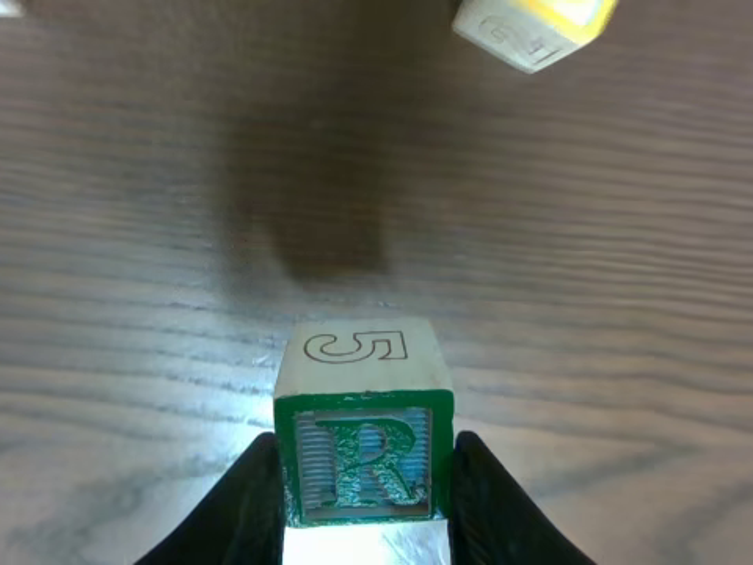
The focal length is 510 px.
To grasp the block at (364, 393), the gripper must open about 3 centimeters.
